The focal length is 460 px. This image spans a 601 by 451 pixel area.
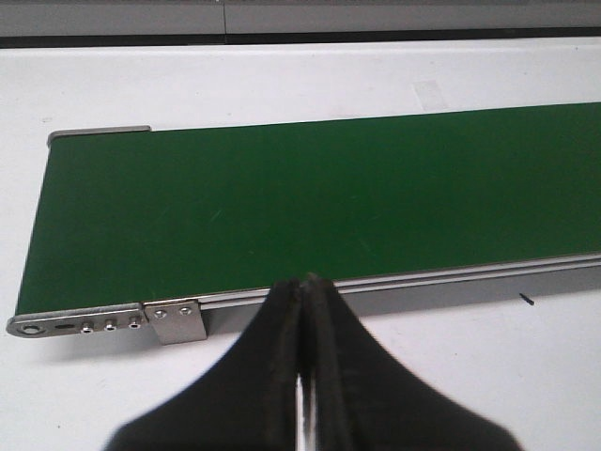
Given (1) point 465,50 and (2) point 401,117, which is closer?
(2) point 401,117

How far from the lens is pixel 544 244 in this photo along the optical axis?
0.335m

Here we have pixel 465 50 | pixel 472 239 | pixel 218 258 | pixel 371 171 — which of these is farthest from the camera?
pixel 465 50

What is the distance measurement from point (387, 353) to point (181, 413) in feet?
0.120

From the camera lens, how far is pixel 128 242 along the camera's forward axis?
1.036 feet

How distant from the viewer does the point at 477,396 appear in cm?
34.0

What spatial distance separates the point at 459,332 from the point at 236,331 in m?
0.177

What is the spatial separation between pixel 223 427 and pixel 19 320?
27.3cm

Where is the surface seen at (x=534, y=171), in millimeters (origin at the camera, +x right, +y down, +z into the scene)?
(189, -27, 376)

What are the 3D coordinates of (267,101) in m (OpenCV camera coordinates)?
(-0.037, -0.112, 0.503)

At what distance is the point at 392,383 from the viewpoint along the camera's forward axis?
72 mm

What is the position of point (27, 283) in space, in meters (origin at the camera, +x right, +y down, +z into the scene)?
(-0.173, 0.050, 0.294)

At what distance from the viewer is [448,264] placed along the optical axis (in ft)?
1.054

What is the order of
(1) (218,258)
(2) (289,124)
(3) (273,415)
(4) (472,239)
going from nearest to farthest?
(3) (273,415)
(1) (218,258)
(4) (472,239)
(2) (289,124)

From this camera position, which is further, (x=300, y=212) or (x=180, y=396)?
(x=300, y=212)

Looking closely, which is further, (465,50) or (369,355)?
(465,50)

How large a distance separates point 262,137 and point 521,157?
0.215 meters

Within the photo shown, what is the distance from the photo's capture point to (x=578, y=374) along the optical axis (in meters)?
0.354

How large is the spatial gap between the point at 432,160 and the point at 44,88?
40.5 cm

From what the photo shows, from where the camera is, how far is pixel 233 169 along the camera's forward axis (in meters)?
0.359

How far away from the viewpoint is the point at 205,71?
0.525 meters

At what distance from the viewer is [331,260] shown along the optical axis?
317 mm

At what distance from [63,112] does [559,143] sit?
472 mm
